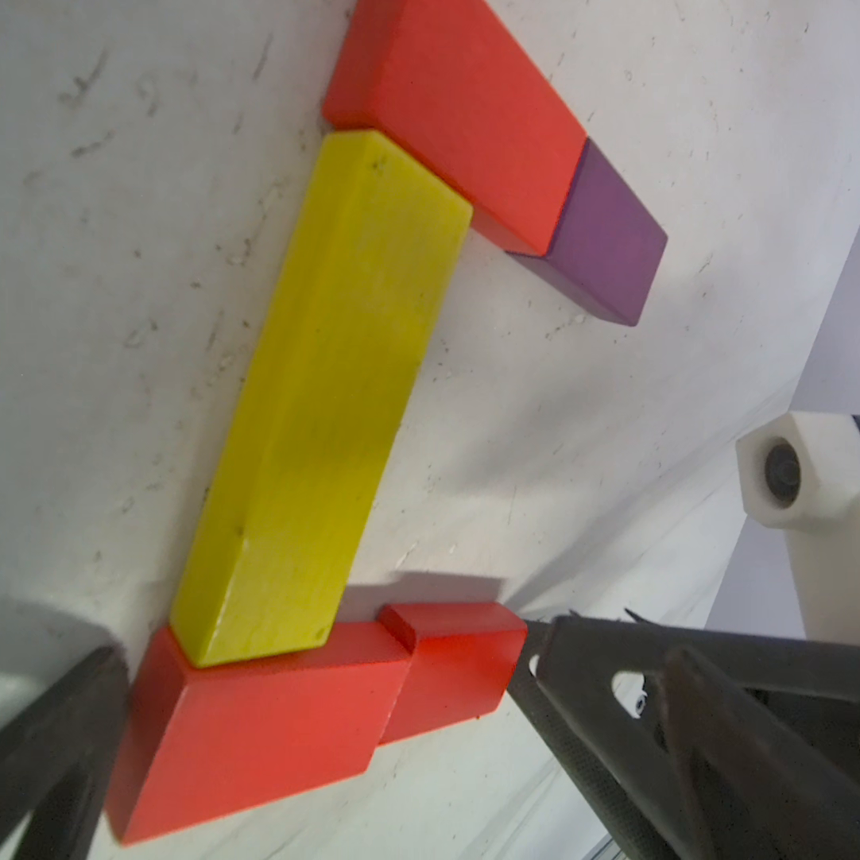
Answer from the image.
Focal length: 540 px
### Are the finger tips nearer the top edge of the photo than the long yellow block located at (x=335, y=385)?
No.

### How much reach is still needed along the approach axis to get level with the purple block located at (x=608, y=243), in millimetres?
Moving straight along its axis, the tool tip reaches the level of the purple block located at (x=608, y=243) after 80 millimetres.

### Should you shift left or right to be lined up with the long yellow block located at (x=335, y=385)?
To bring the tool in line with the long yellow block located at (x=335, y=385), nudge it left.

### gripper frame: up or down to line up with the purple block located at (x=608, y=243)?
For pointing at the purple block located at (x=608, y=243), the required vertical shift in the gripper's frame is up.

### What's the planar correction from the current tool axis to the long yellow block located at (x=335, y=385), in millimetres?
The alignment correction needed for the long yellow block located at (x=335, y=385) in the gripper's own frame is 11 millimetres to the left and 44 millimetres up.

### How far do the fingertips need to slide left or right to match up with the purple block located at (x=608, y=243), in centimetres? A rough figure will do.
Taken left-right from the claw, the purple block located at (x=608, y=243) is located 6 centimetres to the right.

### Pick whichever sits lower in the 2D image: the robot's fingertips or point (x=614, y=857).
In the 2D image, point (x=614, y=857) appears lower than the robot's fingertips.

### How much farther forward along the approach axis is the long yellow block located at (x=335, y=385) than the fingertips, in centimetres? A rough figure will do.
Counting only the direction the gripper points, the long yellow block located at (x=335, y=385) is ahead of the jaw tips by 2 centimetres.

